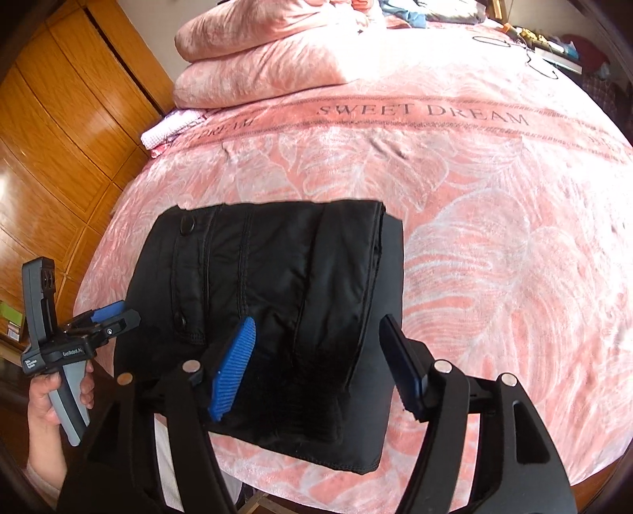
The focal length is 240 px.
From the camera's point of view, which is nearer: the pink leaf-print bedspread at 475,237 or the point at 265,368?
The point at 265,368

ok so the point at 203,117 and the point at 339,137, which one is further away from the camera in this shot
The point at 203,117

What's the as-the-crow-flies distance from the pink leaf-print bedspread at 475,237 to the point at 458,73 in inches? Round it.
19 inches

